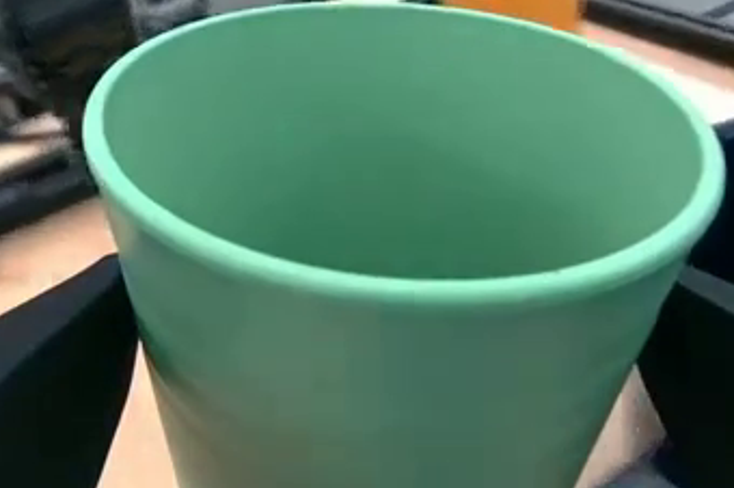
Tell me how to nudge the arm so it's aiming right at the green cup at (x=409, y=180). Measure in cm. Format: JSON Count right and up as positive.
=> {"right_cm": 0.9, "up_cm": 0.1}
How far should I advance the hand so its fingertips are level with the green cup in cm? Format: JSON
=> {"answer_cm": 3.9}
